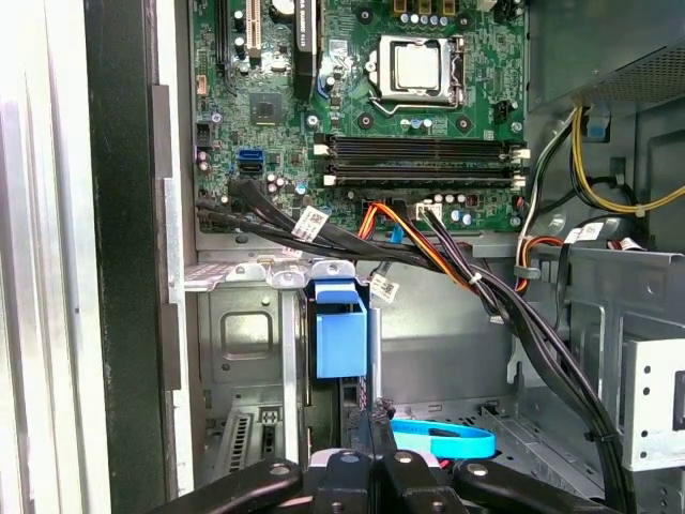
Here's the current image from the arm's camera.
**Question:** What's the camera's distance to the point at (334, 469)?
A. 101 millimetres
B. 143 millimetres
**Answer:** A

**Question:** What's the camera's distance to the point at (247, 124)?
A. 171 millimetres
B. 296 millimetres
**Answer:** B

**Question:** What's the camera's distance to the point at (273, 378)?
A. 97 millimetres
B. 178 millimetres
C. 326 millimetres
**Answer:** C

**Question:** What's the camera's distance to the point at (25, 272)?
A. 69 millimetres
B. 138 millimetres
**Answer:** B

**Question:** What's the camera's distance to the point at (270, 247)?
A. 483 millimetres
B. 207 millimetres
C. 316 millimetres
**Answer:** C

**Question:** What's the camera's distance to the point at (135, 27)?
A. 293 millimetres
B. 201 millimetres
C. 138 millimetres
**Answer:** C

